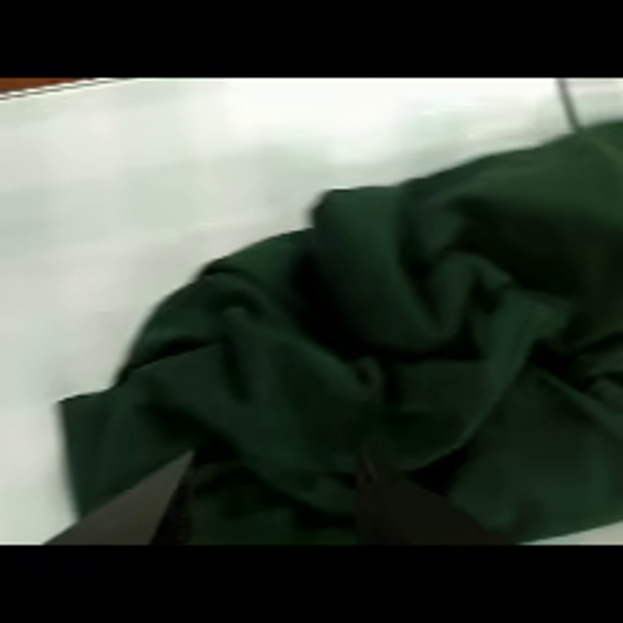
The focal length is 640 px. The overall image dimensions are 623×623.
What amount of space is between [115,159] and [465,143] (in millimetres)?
205

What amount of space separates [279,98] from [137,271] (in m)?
0.135

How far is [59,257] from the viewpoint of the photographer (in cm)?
35.0

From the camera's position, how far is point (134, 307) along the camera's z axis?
34.5 cm

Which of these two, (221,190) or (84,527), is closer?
(84,527)

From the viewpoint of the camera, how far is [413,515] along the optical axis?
147mm

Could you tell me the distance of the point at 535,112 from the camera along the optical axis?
384 millimetres

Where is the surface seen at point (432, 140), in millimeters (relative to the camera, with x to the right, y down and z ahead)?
(96, -122, 377)

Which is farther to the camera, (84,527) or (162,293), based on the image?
(162,293)

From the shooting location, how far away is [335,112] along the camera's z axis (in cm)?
37.8

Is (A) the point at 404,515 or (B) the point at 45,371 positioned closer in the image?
(A) the point at 404,515

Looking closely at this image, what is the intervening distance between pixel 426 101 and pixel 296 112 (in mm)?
79

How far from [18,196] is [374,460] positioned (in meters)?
0.268

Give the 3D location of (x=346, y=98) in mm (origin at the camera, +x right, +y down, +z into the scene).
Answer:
(45, -148, 381)

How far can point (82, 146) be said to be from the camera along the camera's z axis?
36.5 cm

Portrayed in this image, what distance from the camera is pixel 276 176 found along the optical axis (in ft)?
1.203

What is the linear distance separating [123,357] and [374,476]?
0.196 metres

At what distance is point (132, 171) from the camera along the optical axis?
0.363m

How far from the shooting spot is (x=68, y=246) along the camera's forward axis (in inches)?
13.83

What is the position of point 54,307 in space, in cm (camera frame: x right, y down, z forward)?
(-11.6, -2.1, 34.3)

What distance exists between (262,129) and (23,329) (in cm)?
17.7
